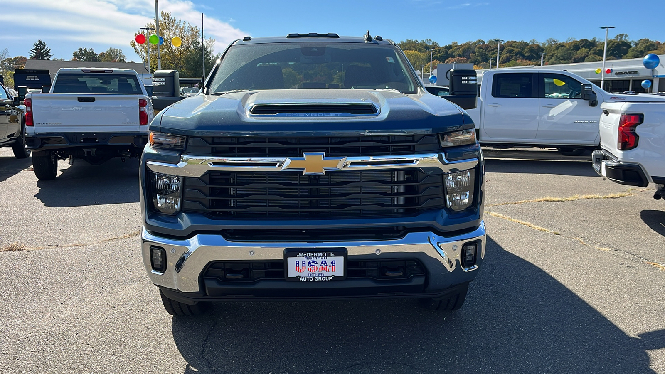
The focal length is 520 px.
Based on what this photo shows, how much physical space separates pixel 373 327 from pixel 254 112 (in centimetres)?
157

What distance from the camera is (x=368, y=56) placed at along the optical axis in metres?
4.55

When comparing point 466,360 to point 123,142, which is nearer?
point 466,360

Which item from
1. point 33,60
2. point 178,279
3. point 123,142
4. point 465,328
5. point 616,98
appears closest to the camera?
point 178,279

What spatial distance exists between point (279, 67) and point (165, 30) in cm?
5224

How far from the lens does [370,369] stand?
285 centimetres

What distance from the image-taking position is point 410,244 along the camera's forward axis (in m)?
2.71

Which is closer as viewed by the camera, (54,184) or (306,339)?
(306,339)

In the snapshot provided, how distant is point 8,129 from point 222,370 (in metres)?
10.7

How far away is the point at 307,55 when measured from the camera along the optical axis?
4531 mm

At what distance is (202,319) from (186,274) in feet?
2.72

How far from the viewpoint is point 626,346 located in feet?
10.1

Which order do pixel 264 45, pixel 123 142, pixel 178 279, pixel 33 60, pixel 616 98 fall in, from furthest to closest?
pixel 33 60
pixel 123 142
pixel 616 98
pixel 264 45
pixel 178 279

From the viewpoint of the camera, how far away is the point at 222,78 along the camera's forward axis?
4.29m

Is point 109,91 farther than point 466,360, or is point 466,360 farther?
point 109,91

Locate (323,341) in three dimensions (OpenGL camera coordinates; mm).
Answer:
(-52, -949, -3180)

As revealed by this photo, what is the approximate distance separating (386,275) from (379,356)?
54 cm

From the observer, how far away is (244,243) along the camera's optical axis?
2.70 metres

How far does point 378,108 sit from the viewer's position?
119 inches

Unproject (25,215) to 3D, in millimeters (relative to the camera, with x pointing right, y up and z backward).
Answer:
(-3869, -359, -6547)

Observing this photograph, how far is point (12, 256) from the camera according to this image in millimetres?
4879

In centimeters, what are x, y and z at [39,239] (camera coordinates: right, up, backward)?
(-308, -55, -546)

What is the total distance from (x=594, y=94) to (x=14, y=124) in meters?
12.3
